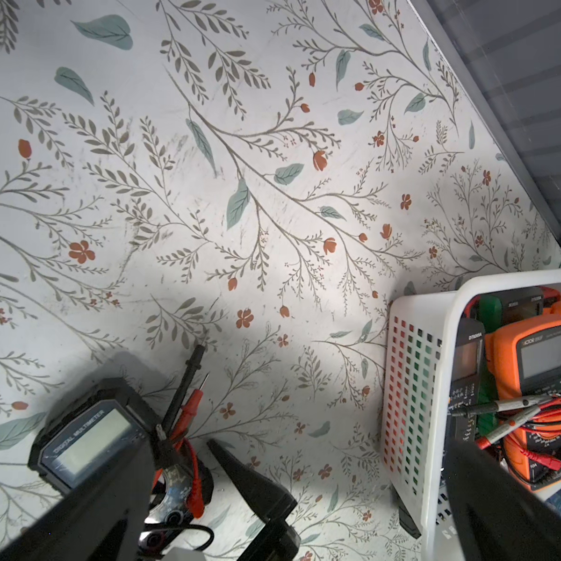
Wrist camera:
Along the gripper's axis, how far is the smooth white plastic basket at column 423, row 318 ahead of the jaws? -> 18.3 cm from the fingertips.
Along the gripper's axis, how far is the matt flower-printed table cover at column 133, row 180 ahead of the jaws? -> 16.4 cm from the fingertips.
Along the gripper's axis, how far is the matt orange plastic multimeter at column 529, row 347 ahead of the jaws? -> 19.2 cm from the fingertips.
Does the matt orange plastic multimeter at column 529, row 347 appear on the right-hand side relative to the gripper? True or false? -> True
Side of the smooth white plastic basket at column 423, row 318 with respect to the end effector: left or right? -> Easy: right.
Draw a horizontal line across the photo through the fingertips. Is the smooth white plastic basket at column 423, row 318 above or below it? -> The smooth white plastic basket at column 423, row 318 appears above the fingertips in the photo.
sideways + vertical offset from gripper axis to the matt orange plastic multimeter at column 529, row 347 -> It's 23.8 cm right and 11.2 cm down in the gripper's frame.
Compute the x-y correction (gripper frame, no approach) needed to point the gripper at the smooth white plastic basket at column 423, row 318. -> To center the smooth white plastic basket at column 423, row 318 on the tool axis, the gripper moves 12.0 cm right and 7.3 cm down.
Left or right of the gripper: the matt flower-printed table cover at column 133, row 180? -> Left, that's it.
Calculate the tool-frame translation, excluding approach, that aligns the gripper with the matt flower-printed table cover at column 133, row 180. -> Go 11.2 cm left and 4.7 cm up.
